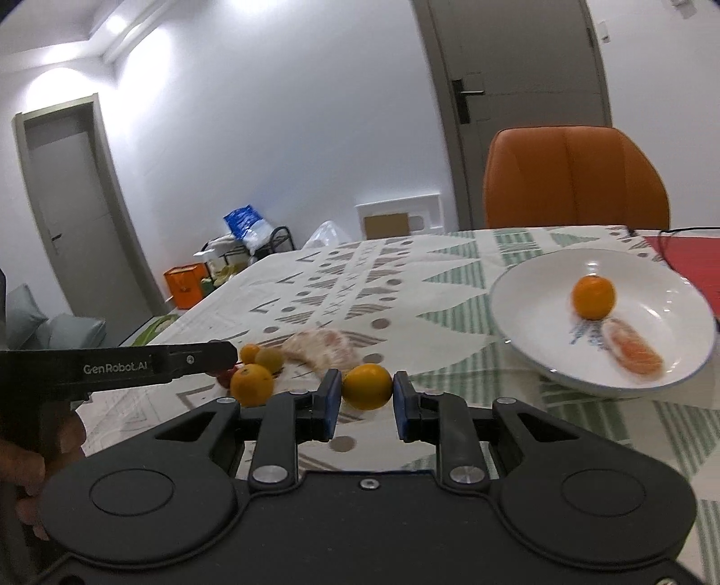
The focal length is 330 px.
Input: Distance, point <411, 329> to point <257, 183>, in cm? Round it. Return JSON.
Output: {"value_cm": 192}
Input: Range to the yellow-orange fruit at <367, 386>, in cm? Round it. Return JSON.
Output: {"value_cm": 12}
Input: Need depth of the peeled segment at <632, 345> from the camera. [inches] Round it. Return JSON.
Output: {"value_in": 7}
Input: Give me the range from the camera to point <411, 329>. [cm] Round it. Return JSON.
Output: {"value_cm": 32}
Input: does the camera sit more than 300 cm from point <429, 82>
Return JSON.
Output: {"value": false}
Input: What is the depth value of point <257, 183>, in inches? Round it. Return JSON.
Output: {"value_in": 76}
